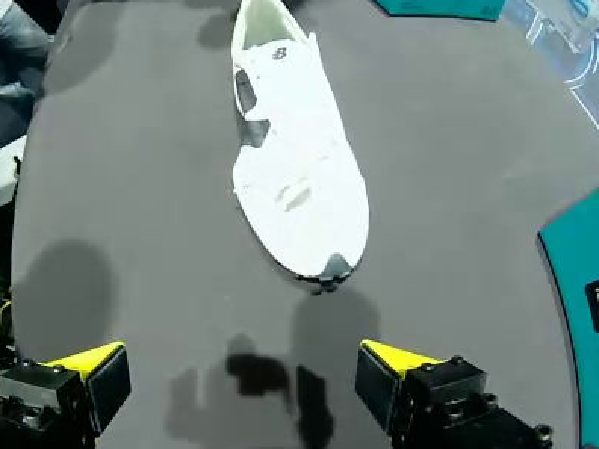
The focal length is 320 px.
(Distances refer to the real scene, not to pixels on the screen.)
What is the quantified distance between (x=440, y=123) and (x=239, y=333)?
33.0cm

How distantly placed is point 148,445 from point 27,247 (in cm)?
26.5

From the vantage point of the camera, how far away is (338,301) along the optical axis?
27.3cm

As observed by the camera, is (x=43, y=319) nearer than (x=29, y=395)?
No

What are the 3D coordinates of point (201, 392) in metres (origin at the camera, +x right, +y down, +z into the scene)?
(-0.078, 0.143, 0.236)

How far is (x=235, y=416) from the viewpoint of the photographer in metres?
0.229

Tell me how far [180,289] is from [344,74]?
0.323m

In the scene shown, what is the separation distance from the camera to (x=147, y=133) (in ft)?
1.108

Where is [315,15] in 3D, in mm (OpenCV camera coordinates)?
(40, -336, 441)

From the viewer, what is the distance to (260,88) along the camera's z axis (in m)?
0.248

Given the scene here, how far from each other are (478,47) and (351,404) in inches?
22.55

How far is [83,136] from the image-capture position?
0.337 meters

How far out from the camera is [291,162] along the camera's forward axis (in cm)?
24.2

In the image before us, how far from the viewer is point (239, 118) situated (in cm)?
34.7

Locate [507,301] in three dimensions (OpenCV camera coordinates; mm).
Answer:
(221, 76, 276)

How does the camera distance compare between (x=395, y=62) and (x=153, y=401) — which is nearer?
(x=153, y=401)

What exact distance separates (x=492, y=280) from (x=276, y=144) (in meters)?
0.252

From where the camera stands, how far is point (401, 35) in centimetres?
42.9

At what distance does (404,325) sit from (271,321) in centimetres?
11.9

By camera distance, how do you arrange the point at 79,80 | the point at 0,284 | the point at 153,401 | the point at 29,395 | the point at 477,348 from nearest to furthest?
1. the point at 29,395
2. the point at 153,401
3. the point at 477,348
4. the point at 79,80
5. the point at 0,284

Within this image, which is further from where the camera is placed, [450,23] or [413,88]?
[450,23]

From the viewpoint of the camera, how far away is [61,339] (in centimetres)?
24.0

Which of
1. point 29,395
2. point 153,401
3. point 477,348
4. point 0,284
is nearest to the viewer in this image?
point 29,395
